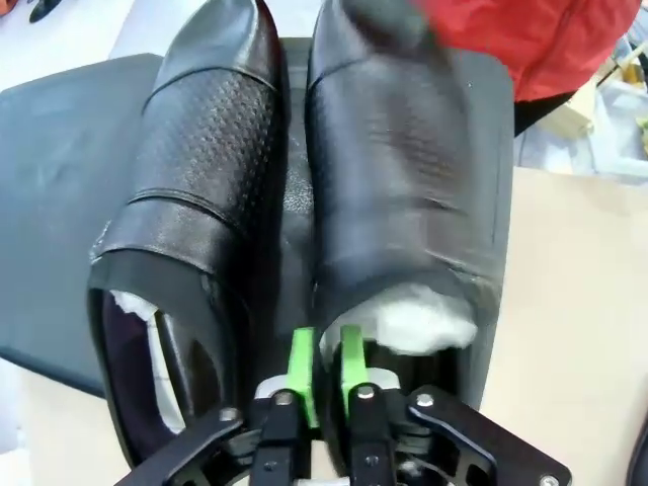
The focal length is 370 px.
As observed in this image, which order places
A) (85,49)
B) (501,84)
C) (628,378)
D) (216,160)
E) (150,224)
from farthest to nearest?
1. (85,49)
2. (628,378)
3. (501,84)
4. (216,160)
5. (150,224)

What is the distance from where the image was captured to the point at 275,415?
3.66 inches

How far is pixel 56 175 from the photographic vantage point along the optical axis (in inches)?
8.68

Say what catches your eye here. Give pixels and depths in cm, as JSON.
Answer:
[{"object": "stand", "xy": [61, 203], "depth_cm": 22.3}]

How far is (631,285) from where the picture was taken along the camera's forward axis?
275 mm

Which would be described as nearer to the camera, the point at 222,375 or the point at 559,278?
the point at 222,375

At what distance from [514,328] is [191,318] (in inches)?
10.37

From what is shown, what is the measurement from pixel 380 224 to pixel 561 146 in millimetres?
1430

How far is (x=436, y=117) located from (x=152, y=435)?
21.8 centimetres

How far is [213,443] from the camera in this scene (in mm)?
86

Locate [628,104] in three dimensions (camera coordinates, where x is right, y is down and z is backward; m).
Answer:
(1.311, -0.629, -1.122)

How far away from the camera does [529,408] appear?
0.269 metres

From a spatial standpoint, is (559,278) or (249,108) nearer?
(249,108)

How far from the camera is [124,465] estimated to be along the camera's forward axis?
0.283m

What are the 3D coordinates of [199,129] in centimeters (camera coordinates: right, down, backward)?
(-5.6, -5.2, -14.8)

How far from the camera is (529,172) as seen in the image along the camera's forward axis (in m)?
0.298

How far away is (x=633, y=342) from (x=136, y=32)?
2097 mm

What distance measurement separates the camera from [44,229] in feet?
0.744
